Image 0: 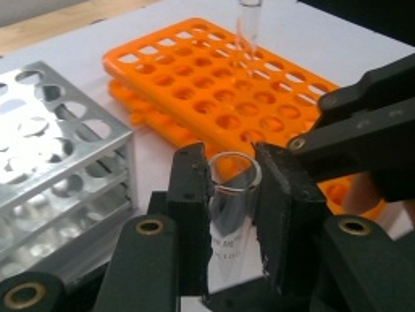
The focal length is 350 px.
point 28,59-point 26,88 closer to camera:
Point 26,88.
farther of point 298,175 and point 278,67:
Point 278,67.
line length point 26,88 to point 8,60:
186 mm.
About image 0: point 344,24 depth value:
494 mm.
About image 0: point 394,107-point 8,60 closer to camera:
Point 394,107.
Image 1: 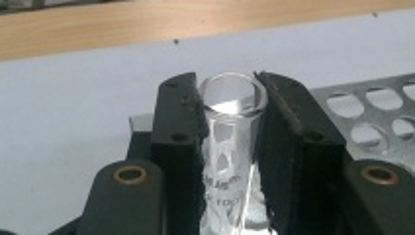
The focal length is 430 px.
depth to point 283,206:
89 mm.
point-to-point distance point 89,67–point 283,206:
282 mm.
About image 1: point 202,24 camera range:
425 mm.
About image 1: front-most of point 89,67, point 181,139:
Point 181,139.
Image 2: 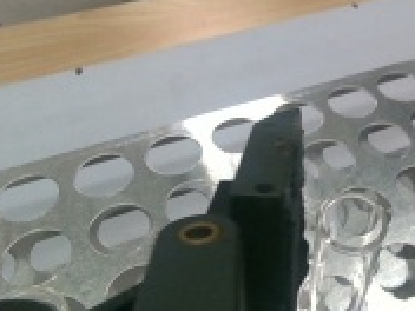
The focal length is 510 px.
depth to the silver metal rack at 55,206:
170 mm.
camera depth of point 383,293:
137 mm.
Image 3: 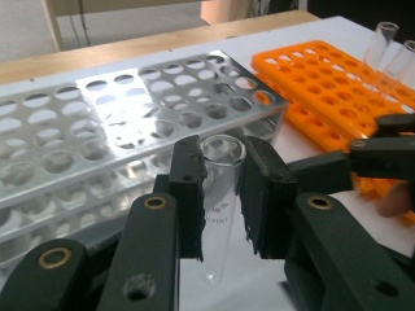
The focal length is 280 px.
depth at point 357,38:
532 mm.
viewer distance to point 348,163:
151 mm.
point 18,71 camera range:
391 mm.
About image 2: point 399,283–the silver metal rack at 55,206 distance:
107 mm.
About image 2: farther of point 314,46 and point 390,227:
Point 314,46.
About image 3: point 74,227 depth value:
198 mm.
